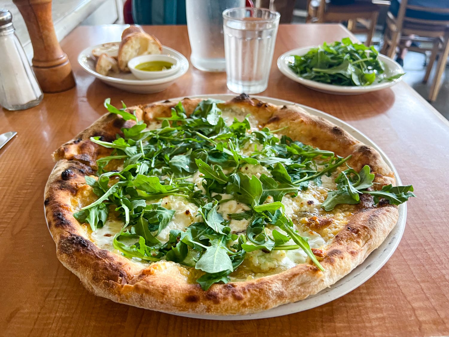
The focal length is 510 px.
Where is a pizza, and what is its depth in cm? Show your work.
Location: (217, 205)
Edges: (47, 207), (411, 194)
Apparent size = sqrt((411 - 47)**2 + (207 - 194)**2) = 364 px
True size ~ 34.0 cm
Distance from the camera = focal length * true size / apparent size = 510 * 34.0 / 364 = 47.6 cm
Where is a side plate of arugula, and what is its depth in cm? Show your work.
Location: (340, 68)
Edges: (277, 63), (403, 73)
Apparent size = sqrt((403 - 277)**2 + (73 - 63)**2) = 126 px
True size ~ 17.8 cm
Distance from the camera = focal length * true size / apparent size = 510 * 17.8 / 126 = 72.0 cm
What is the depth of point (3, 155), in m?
0.585
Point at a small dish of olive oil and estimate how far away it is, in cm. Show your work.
Location: (153, 66)
Edges: (128, 67), (176, 65)
Apparent size = sqrt((176 - 128)**2 + (67 - 65)**2) = 48 px
True size ~ 6.8 cm
Distance from the camera = focal length * true size / apparent size = 510 * 6.8 / 48 = 72.2 cm
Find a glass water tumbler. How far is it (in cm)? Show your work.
Location: (248, 48)
Edges: (246, 93), (252, 8)
Apparent size = sqrt((252 - 246)**2 + (93 - 8)**2) = 85 px
True size ~ 11.4 cm
Distance from the camera = focal length * true size / apparent size = 510 * 11.4 / 85 = 68.4 cm
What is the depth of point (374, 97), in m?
0.718
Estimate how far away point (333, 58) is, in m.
0.736
